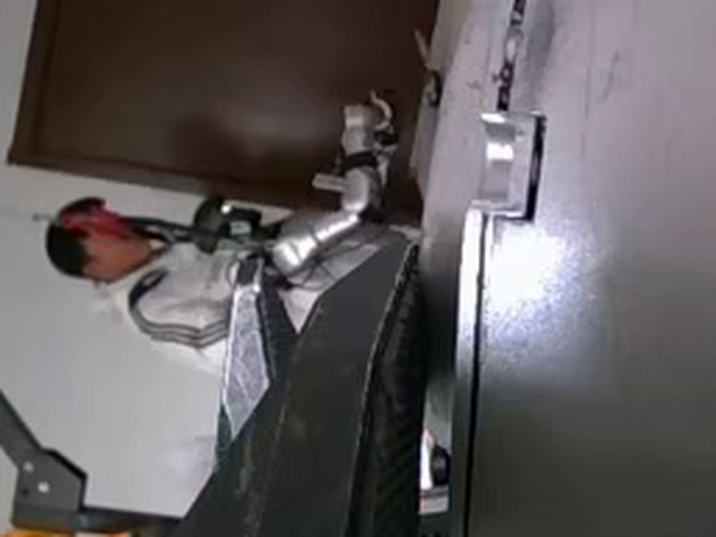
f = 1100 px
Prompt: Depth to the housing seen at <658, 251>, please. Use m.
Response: Close to 0.081 m.

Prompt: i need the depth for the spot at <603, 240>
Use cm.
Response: Estimated at 8.2 cm.

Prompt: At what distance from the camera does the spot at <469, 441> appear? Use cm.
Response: About 8.8 cm from the camera.

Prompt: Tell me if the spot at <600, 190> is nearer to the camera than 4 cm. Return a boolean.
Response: false

